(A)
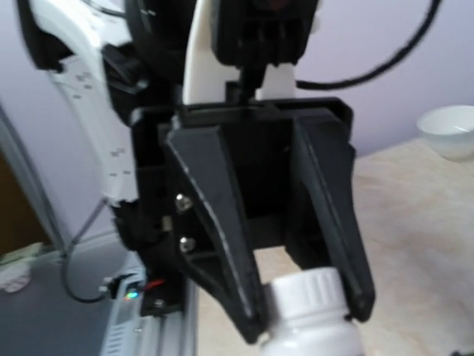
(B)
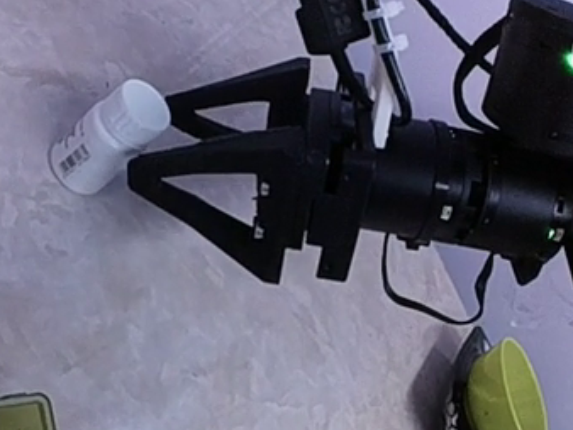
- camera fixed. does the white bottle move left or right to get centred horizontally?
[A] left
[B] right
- [B]
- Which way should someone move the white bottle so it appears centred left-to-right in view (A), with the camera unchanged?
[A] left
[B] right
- [A]
